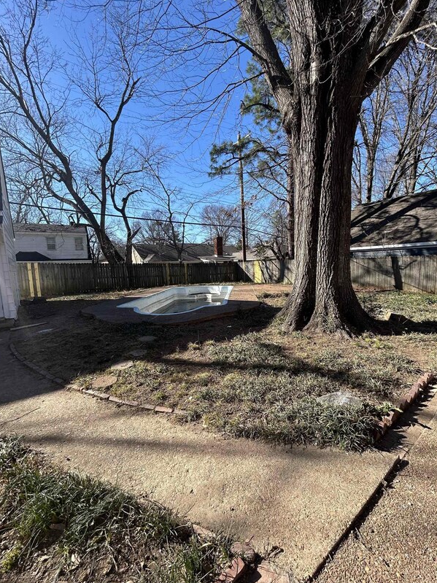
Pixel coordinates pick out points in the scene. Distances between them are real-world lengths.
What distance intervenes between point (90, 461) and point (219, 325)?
3.98 metres

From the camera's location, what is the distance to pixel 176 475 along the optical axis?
6.14 ft

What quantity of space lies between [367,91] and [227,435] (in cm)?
519

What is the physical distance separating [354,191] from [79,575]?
23.1 metres

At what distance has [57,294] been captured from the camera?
46.1ft

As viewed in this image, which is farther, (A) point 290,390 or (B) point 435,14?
(B) point 435,14

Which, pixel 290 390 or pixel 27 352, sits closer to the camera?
pixel 290 390

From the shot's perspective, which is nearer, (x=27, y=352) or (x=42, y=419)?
(x=42, y=419)

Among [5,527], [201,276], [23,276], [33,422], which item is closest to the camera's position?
[5,527]

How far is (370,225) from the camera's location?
1343cm

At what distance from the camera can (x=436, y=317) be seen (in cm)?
560

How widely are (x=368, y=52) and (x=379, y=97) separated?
13.3 m

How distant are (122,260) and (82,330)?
13.0 m

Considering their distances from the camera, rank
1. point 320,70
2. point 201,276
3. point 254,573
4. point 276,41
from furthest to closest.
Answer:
point 201,276
point 276,41
point 320,70
point 254,573

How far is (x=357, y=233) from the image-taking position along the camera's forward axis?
529 inches

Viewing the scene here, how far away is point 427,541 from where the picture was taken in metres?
1.35

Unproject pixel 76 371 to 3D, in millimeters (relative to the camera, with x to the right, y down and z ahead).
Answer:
(-1850, 1050, 3804)

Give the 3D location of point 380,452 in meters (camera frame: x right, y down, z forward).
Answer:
(1.13, 1.13, 2.00)

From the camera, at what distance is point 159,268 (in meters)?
17.8

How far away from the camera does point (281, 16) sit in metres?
7.02

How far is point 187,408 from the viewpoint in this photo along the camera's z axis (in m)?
2.66

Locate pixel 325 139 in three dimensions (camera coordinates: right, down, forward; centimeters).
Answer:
(164, -233, 451)

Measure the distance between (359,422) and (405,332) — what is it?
127 inches
